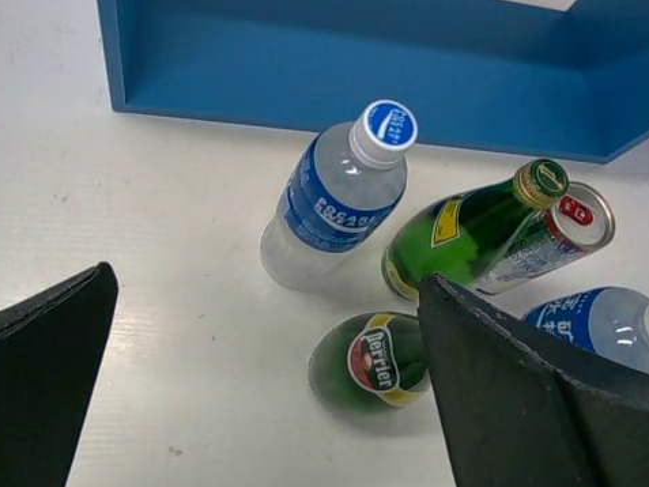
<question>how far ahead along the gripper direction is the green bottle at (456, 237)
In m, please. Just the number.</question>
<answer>0.139</answer>
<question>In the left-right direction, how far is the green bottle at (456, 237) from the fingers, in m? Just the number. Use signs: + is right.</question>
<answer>0.118</answer>
